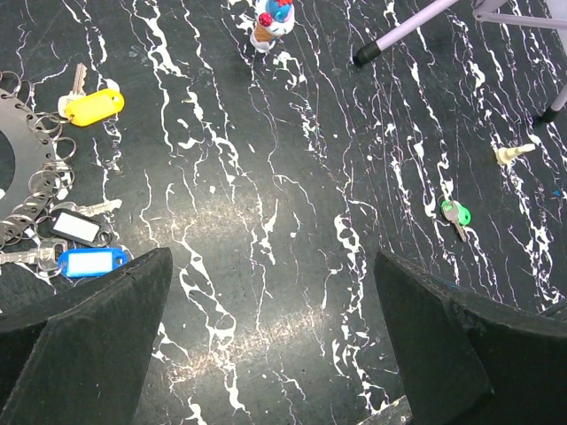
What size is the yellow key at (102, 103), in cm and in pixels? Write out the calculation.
Actual size ≈ 4.7 cm
Endpoints: (69, 117), (122, 96)
Apparent size = √((122 - 69)² + (117 - 96)²) = 57 px
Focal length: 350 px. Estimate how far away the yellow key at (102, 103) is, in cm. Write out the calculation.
Distance from the camera = focal length × actual size / apparent size = 350 × 4.7 / 57 = 28.9 cm
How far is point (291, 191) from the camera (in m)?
0.355
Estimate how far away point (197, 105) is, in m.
0.333
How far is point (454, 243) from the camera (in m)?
0.427
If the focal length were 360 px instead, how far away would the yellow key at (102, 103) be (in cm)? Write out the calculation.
Distance from the camera = focal length × actual size / apparent size = 360 × 4.7 / 57 = 29.7 cm
